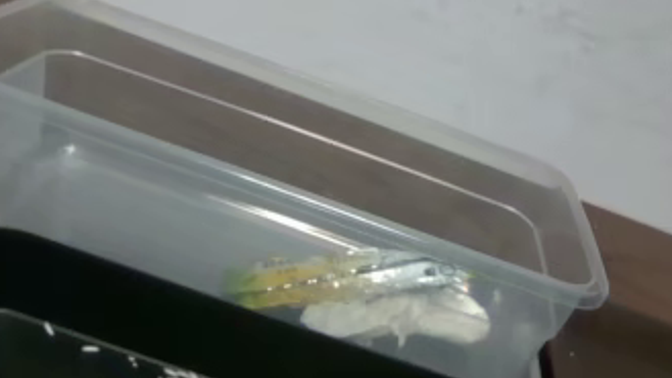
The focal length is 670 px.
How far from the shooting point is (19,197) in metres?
0.300

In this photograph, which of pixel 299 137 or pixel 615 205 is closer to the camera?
pixel 299 137

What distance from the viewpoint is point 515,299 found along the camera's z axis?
0.936 ft

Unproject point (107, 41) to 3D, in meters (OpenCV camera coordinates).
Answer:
(-0.134, -0.086, 0.391)

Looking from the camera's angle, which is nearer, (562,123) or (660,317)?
(660,317)

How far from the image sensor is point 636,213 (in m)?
0.609

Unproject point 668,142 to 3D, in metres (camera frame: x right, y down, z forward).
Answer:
(0.290, -0.041, 0.576)

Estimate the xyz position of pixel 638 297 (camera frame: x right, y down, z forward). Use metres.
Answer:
(0.228, 0.082, 0.495)

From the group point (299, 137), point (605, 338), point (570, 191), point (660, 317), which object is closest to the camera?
point (570, 191)

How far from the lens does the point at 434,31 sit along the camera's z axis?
0.570 metres

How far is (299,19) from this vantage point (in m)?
0.585

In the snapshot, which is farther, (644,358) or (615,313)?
(615,313)

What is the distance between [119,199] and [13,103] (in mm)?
57

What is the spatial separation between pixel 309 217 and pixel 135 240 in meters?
0.084

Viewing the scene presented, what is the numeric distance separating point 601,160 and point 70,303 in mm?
471

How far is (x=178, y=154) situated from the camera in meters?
0.270

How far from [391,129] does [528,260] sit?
0.350 feet

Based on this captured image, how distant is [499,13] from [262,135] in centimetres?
25.9

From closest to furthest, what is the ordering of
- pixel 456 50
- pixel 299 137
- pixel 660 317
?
1. pixel 299 137
2. pixel 660 317
3. pixel 456 50

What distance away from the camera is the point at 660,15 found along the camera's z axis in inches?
20.98

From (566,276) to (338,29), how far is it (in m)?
0.345

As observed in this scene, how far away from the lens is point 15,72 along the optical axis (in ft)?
1.122

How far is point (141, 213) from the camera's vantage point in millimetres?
291
